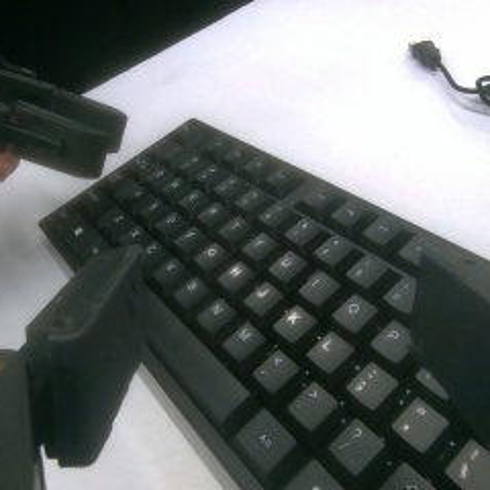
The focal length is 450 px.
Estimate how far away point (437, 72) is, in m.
0.32
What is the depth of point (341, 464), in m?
0.14
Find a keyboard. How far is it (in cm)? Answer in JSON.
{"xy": [282, 262], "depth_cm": 19.9}
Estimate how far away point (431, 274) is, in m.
0.09
